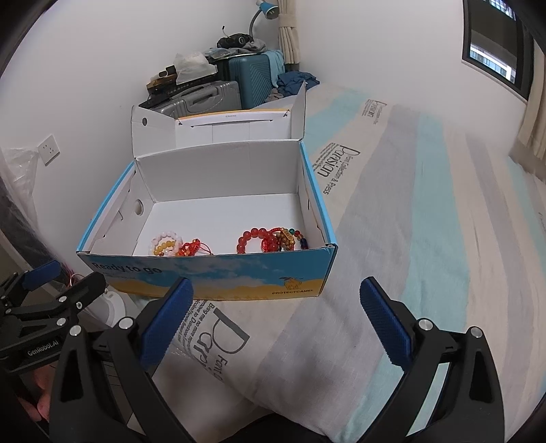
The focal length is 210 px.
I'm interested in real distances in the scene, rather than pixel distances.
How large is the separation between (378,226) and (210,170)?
33.7 cm

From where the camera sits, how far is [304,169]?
1.028ft

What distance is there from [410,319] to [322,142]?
2.034ft

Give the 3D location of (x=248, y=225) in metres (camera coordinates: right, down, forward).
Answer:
(-0.054, 0.005, 0.372)

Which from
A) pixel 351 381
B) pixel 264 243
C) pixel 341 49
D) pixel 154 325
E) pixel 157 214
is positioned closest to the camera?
pixel 154 325

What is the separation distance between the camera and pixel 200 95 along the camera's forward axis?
2.327ft

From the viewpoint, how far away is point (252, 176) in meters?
0.398

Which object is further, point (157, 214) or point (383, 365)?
point (157, 214)

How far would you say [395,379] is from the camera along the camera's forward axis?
0.617ft

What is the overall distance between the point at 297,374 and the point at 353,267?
0.180 m

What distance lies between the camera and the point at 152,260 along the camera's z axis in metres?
0.192

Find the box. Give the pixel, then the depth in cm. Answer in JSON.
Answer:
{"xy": [211, 275], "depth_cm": 21.9}

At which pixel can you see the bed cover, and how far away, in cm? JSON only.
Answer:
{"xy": [409, 220], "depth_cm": 37.6}

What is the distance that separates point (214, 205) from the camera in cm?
41.0

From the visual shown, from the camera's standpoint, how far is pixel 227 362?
23.0cm

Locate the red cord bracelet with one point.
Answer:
(191, 247)

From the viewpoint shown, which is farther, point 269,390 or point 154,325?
point 269,390

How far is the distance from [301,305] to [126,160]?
0.980 metres

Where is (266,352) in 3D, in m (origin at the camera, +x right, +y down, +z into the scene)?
(-0.017, 0.168, 0.234)

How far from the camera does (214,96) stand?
758 millimetres
